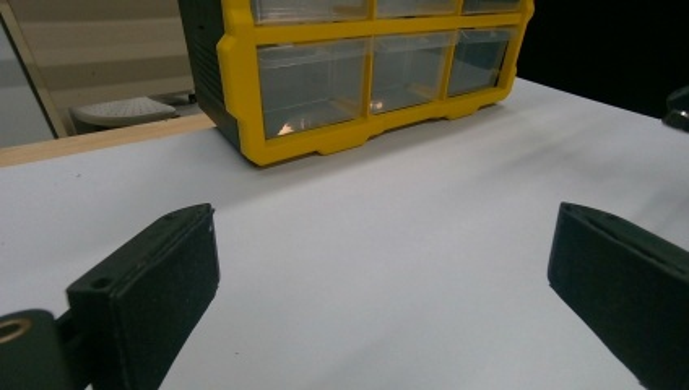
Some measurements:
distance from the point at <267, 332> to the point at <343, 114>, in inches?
9.2 in

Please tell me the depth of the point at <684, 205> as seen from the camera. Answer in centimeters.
31.0 cm

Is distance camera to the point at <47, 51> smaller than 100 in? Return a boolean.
true

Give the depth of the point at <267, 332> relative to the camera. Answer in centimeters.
19.0 cm

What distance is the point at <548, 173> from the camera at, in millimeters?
348 mm

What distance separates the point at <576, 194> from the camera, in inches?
12.5 in

